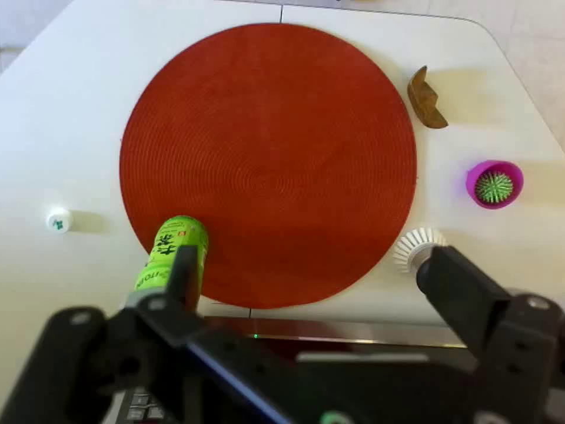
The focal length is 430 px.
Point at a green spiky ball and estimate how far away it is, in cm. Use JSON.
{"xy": [494, 188], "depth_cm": 52.6}
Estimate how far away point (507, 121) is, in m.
0.53
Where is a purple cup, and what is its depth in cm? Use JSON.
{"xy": [518, 180], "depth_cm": 52.0}
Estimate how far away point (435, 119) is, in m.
0.50
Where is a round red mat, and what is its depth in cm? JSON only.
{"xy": [267, 168], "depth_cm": 54.6}
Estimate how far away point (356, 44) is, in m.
0.50
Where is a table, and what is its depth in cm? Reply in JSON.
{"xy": [2, 159], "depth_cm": 54.9}
